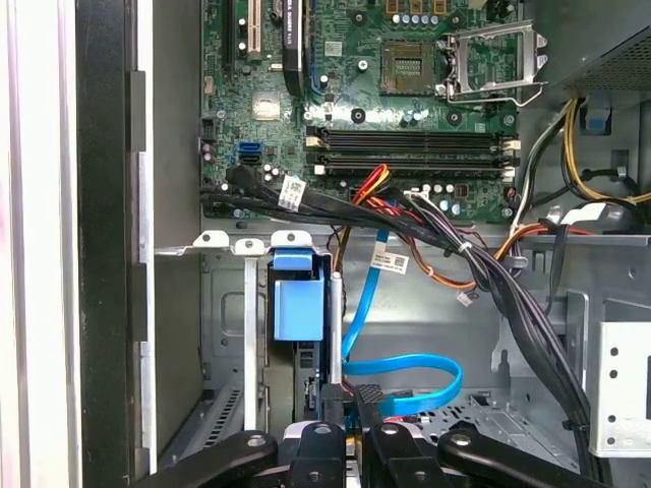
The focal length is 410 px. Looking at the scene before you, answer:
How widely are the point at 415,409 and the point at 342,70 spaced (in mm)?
250

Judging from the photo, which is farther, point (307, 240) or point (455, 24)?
point (455, 24)

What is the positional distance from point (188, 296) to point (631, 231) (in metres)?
0.331

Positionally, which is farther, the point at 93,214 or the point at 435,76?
the point at 435,76

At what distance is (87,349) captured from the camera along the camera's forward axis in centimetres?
15.6

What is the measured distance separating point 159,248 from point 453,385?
0.470ft

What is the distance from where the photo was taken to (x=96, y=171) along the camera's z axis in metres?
0.154

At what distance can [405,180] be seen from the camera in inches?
12.09

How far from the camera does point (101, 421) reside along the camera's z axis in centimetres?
15.7

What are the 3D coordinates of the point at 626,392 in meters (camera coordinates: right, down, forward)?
(0.133, 0.064, 0.175)

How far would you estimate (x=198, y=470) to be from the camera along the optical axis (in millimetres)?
94

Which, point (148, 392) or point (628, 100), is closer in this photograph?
point (148, 392)

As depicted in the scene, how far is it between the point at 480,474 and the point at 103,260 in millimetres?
146

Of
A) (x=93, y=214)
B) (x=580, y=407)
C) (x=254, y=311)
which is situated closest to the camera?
(x=93, y=214)

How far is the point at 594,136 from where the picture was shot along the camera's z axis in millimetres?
325

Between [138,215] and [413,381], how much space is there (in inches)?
10.34

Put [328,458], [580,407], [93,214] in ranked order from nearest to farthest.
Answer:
1. [328,458]
2. [93,214]
3. [580,407]

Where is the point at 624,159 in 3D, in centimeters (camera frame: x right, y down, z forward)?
(24.6, -7.3, 32.6)

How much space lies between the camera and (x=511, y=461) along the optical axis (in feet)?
0.330

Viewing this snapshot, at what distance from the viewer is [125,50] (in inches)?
6.05

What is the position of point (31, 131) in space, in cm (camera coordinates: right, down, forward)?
(-11.0, -4.4, 15.0)

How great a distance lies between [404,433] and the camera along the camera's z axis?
0.378 ft

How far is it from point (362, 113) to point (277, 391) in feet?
0.716
